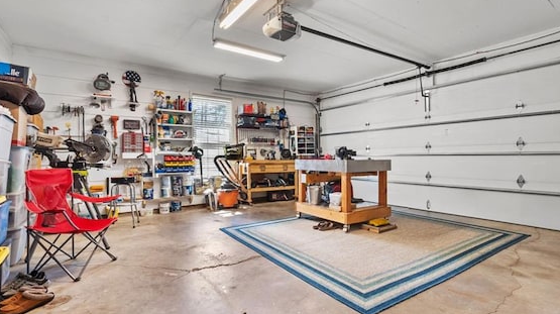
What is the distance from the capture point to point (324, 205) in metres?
4.33

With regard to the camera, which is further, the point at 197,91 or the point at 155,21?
the point at 197,91

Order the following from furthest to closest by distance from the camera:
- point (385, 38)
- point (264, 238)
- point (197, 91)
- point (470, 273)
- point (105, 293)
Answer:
point (197, 91) → point (385, 38) → point (264, 238) → point (470, 273) → point (105, 293)

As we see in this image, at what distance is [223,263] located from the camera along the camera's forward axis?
270 centimetres

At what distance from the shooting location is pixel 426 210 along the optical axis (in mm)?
5480

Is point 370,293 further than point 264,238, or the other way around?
point 264,238

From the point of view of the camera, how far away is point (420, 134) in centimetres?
563

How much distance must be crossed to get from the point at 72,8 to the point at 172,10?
1.23 meters

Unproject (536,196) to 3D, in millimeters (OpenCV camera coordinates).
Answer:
(3876, 598, 4256)

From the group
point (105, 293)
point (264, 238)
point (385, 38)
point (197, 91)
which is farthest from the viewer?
point (197, 91)

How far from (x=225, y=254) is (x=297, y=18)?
3.18 metres

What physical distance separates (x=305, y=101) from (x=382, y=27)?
3.96 m

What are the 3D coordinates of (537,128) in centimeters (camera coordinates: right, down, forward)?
(388, -43, 425)

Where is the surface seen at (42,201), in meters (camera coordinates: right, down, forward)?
(-2.37, 0.44, 2.61)

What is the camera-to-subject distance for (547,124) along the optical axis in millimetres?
4162

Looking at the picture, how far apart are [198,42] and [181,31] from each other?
0.44m

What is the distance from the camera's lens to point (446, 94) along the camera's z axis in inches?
208

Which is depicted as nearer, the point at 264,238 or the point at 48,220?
the point at 48,220

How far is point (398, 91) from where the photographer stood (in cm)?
606

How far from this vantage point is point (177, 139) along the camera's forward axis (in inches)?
227

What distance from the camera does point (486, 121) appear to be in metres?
4.76

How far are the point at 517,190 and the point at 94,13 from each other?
6.67 m

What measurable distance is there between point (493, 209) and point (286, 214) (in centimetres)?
348
